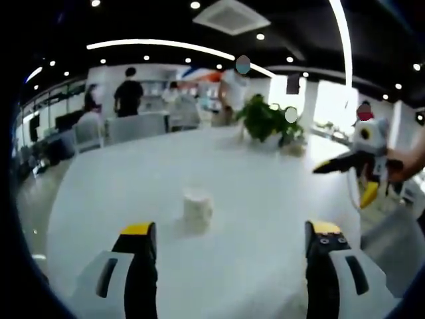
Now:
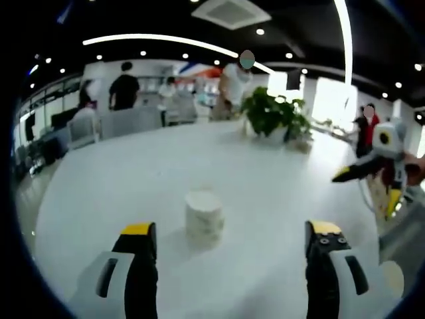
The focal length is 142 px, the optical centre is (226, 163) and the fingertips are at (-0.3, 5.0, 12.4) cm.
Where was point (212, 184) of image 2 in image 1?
[209, 186]
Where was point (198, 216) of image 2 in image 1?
[192, 207]
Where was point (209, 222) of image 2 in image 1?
[200, 211]
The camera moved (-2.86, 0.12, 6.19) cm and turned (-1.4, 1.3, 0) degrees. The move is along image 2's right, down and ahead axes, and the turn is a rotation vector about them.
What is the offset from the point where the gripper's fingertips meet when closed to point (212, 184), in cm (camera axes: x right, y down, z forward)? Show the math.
In image 1: (209, 186)
Lens distortion: small
Corrected for the turn = (209, 186) rotated by (1.4, -1.3, 0) degrees = (206, 183)
Shift in x = 206 - 212 = -6 px, too small to triangulate
Depth by eye: about 37.5 cm
Right of the camera: about -3.9 cm
Down from the camera: about 5.5 cm
Offset = (right, down, depth) - fingertips = (-3.9, 5.5, 37.5) - (-0.3, 5.0, 12.4) = (-3.6, 0.5, 25.1) cm
Is that point where the fingertips would close? no
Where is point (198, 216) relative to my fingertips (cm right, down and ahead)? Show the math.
In image 1: (192, 207)
Lens distortion: small
Corrected for the turn = (192, 207) rotated by (1.4, -1.3, 0) degrees = (189, 203)
Shift in y = 203 - 216 = -13 px
Pixels from centre = 203 - 163 = 40 px
Depth = (focal length * move down - pixels from centre * move ahead) / shift = (142 * 0.12 - 40 * 6.19) / (-13) = (17.04 - 247.6) / (-13) = -230.56 / (-13) = 17.7 cm
Right of the camera: about -3.8 cm
Down from the camera: about 7.0 cm
Offset = (right, down, depth) - fingertips = (-3.8, 7.0, 17.7) - (-0.3, 5.0, 12.4) = (-3.5, 2.0, 5.3) cm
Is that point where the fingertips would close? no
